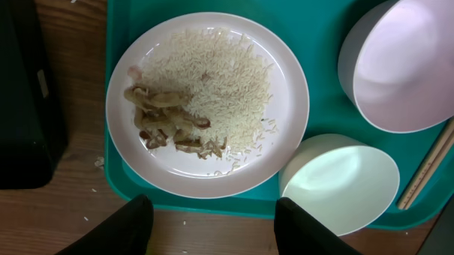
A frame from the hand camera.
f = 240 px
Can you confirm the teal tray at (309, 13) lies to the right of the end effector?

Yep

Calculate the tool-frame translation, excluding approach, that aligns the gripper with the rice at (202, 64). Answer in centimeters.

Left: 1.0 centimeters and up: 2.3 centimeters

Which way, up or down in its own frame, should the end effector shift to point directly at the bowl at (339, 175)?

Down

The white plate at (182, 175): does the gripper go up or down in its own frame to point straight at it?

Down

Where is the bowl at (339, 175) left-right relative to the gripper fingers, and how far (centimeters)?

Right: 14.8 centimeters

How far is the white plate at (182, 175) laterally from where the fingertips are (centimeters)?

Left: 3.4 centimeters

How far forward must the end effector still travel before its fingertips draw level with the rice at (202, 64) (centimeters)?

Approximately 14.2 centimeters

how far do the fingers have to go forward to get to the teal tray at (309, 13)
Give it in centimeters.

Approximately 16.1 centimeters

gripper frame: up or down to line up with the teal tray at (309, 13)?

Up

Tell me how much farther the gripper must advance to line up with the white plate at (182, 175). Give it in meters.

Approximately 0.142 meters

